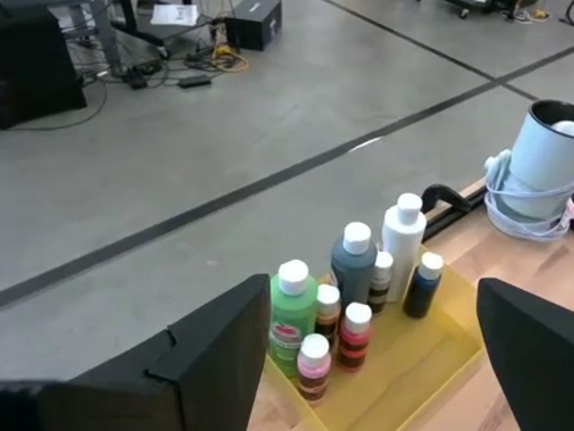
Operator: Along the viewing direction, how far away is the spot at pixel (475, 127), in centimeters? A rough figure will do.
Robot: Roughly 245 cm from the viewpoint.
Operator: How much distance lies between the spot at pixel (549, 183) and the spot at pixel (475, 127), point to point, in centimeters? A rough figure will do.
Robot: Roughly 206 cm in a straight line.
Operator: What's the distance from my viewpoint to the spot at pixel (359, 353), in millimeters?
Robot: About 470 mm.
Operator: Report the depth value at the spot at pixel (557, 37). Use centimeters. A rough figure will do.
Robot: Depth: 349 cm.
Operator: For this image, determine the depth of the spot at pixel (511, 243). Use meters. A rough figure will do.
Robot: Its depth is about 0.64 m.
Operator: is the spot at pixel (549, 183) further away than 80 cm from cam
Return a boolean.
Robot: false
